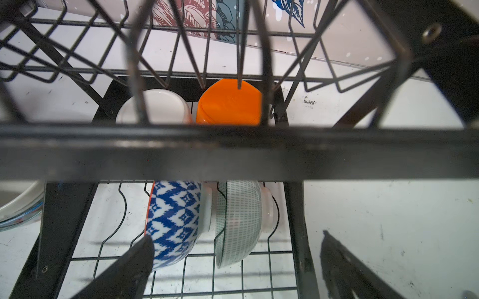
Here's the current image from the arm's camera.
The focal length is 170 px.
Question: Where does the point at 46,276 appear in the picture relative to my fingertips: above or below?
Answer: Below

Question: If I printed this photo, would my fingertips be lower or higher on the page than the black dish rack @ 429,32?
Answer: Lower

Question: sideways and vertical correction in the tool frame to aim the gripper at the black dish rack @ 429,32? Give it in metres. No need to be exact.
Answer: Right: 0.08 metres; up: 0.10 metres

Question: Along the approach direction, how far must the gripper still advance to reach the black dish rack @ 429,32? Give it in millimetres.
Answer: ~18 millimetres

